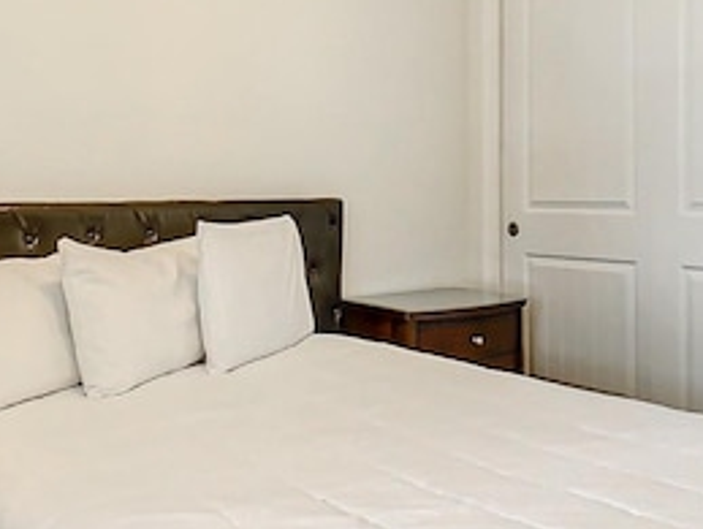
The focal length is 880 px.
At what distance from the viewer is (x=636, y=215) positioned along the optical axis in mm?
3349

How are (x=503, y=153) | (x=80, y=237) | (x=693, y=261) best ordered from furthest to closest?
(x=503, y=153)
(x=693, y=261)
(x=80, y=237)

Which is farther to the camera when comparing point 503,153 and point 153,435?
point 503,153

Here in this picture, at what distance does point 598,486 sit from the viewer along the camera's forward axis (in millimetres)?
1531

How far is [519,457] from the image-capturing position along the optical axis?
1697 millimetres

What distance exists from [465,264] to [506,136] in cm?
58

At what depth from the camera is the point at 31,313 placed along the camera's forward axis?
214cm

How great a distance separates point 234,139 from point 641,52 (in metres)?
1.54

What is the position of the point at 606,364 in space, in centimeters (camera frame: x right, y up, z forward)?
(97, -37, 350)

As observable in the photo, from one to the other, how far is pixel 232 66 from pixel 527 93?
1.33m

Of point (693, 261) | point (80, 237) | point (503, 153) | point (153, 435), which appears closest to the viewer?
point (153, 435)

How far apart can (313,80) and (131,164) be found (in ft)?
2.76

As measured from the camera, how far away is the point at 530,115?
3.70m

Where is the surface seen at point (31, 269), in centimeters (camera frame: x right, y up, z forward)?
(-83, -1, 226)

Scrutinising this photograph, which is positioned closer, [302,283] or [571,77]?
[302,283]

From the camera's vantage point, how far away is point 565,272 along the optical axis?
3618 mm

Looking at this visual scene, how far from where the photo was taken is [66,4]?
8.65 ft

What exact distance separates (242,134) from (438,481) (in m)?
1.84

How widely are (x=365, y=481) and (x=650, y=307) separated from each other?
206 cm

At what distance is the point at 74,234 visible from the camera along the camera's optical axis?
2.58 m

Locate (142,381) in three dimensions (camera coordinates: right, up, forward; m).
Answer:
(-0.53, -0.29, 2.23)

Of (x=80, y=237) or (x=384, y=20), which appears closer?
(x=80, y=237)

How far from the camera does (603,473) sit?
1601mm
